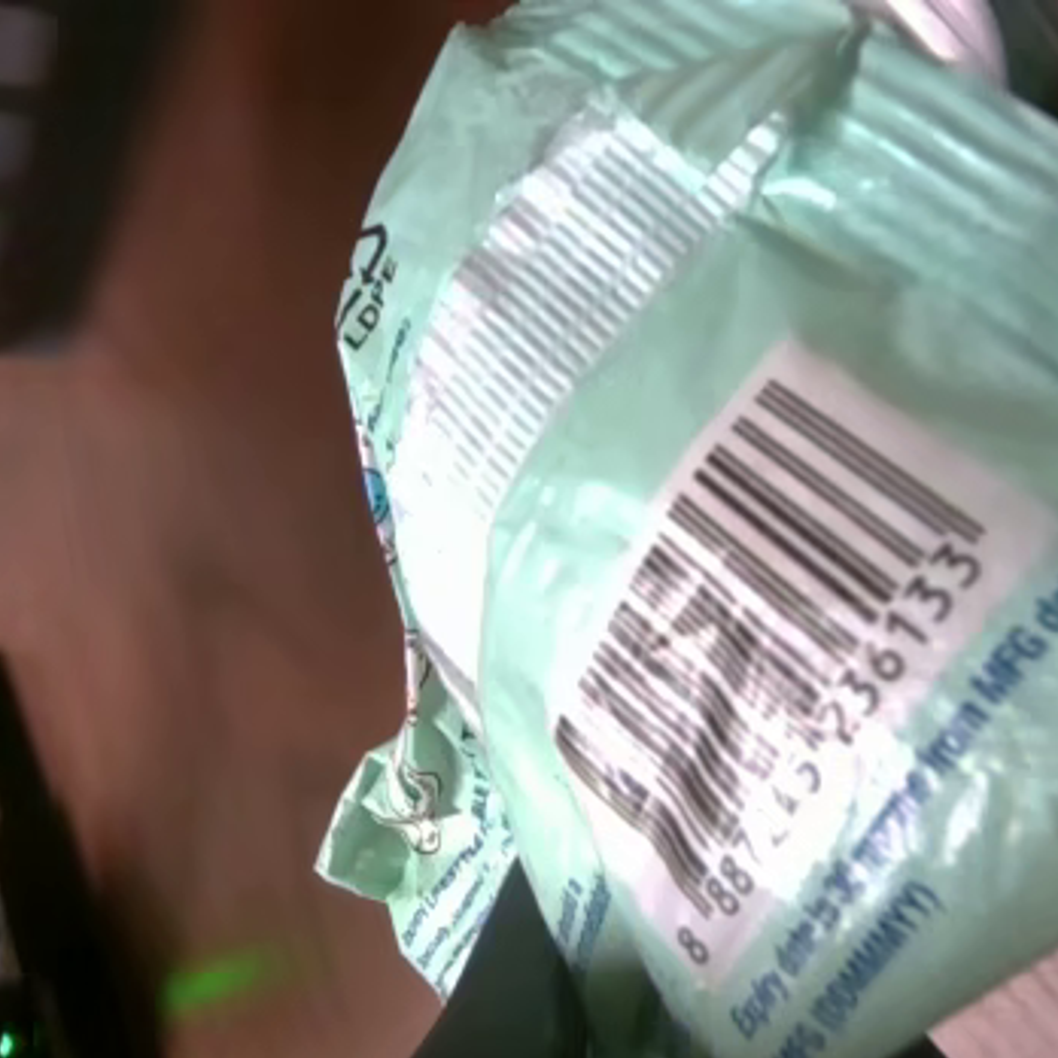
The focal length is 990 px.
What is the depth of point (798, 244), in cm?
7.9
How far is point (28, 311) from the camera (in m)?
0.397
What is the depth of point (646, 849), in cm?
6.8
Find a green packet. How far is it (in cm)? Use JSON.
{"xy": [983, 548], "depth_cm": 6.4}
